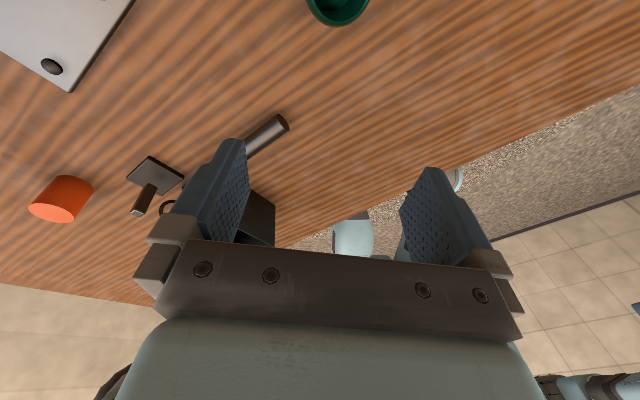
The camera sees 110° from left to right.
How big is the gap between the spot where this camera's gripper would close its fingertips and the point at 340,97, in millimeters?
231

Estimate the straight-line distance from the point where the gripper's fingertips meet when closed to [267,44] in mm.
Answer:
224

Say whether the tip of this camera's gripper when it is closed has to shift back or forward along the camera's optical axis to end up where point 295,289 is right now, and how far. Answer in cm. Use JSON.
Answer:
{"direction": "back", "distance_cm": 7.1}

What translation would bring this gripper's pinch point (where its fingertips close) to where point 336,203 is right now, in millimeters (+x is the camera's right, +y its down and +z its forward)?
(30, 19, 369)

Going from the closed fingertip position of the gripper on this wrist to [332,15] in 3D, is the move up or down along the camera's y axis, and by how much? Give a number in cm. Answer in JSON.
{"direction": "up", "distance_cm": 17.5}

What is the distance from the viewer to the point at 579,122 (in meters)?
1.32

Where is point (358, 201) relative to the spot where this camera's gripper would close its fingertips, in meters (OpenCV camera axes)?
(0.079, 0.015, 0.372)

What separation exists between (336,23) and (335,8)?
0.07 meters

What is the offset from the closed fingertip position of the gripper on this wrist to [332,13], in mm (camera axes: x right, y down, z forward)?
(6, -181, 103)

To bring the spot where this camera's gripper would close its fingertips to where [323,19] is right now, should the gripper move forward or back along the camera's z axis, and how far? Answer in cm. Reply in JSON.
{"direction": "forward", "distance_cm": 6.4}

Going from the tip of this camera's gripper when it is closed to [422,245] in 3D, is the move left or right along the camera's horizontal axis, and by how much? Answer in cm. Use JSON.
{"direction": "right", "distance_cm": 4.5}

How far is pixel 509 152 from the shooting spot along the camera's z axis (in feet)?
4.76

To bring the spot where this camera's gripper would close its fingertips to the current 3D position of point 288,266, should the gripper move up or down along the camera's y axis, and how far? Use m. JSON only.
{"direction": "down", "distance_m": 0.030}

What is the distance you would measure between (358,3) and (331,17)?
1.09 inches

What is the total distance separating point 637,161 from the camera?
5.461 ft

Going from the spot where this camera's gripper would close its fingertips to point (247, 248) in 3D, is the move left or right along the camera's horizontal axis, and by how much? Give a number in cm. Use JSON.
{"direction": "left", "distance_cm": 2.8}

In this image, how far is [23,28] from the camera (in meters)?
0.22

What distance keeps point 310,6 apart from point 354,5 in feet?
0.18

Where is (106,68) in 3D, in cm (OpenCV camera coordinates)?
(-24.8, -15.3, 26.2)

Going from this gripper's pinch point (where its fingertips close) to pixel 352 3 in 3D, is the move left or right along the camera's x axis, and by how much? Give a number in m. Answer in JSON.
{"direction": "right", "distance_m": 0.025}
